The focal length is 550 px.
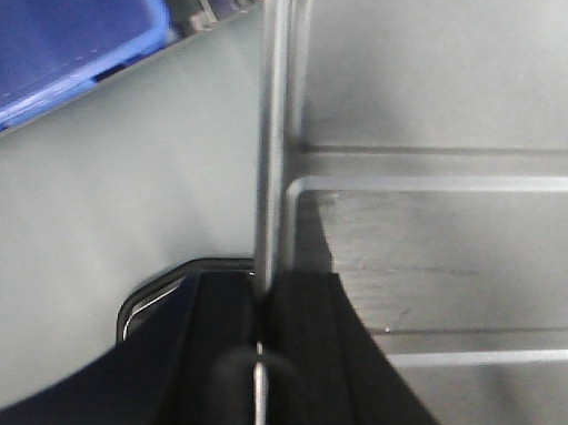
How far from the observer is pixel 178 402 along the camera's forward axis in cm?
7.2

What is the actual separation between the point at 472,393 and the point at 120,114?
0.83 m

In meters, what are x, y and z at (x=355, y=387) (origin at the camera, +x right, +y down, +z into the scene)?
(0.009, 0.023, 0.074)

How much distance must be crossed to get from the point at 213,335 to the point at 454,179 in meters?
0.08

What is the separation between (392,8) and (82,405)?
97 mm

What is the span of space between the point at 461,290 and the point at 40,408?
11.6 cm

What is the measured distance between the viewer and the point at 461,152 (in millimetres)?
139

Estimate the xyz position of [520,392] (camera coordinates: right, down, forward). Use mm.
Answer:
(66, 50, 160)

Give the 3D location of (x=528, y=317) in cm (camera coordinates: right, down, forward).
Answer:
(6.7, 2.9, 15.6)

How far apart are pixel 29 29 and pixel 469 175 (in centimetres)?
79.8

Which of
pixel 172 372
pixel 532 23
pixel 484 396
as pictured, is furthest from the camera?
pixel 484 396

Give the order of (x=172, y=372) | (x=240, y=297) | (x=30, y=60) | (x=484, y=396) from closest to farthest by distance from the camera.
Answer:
(x=172, y=372), (x=240, y=297), (x=484, y=396), (x=30, y=60)

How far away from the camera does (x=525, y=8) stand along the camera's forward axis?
125 millimetres

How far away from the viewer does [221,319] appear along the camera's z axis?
0.09m

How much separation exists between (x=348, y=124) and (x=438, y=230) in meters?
0.04

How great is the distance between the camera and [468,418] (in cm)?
15.9

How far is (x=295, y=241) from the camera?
12.3 cm

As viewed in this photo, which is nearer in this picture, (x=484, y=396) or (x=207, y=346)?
(x=207, y=346)

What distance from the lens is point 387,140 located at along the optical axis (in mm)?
133

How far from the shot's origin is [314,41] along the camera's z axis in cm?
11.6

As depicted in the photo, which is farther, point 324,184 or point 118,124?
point 118,124

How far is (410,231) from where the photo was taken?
5.61 inches

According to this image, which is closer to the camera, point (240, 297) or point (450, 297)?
point (240, 297)
